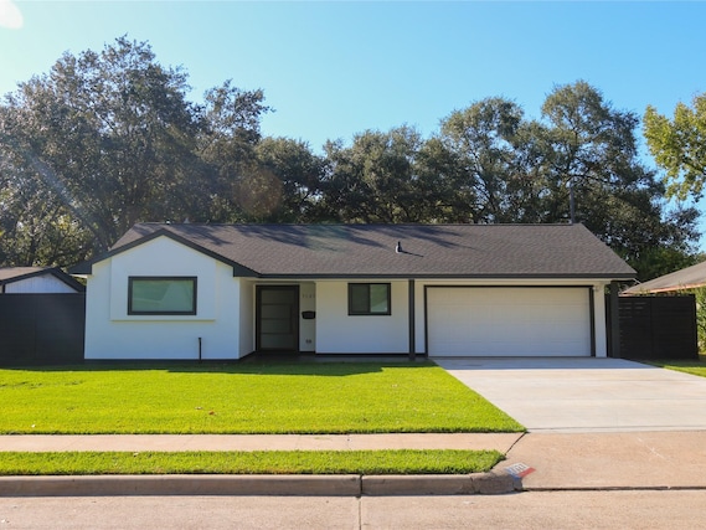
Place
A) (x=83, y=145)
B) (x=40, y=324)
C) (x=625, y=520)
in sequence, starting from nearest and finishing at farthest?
1. (x=625, y=520)
2. (x=40, y=324)
3. (x=83, y=145)

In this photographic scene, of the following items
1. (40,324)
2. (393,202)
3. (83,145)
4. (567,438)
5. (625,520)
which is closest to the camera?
(625,520)

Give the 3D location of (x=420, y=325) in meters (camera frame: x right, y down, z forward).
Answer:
(1.92, 1.75, 16.78)

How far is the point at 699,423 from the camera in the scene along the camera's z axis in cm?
785

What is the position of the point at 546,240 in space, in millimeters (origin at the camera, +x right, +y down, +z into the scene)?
(6293, -807, 19006)

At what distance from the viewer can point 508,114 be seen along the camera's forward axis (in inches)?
1478

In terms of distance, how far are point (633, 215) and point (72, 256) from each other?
34646 mm

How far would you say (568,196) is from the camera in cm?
3514

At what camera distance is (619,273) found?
15749 millimetres

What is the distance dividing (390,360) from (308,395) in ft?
20.6

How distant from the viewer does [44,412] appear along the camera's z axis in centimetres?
839

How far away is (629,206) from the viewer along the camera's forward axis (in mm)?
34485

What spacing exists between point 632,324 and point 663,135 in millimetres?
15799

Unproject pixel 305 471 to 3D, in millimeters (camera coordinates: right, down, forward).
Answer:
(-452, 1974, 5601)

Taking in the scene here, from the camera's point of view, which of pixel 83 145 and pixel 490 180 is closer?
pixel 83 145

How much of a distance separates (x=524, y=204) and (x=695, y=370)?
74.7 feet

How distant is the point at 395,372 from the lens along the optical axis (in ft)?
42.8

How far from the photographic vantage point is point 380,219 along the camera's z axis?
118 ft

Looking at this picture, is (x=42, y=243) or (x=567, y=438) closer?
(x=567, y=438)

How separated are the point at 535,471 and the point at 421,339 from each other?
35.6 ft

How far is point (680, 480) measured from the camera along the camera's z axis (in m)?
5.67

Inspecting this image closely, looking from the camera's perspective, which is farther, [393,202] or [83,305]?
[393,202]

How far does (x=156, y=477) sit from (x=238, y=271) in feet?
32.7
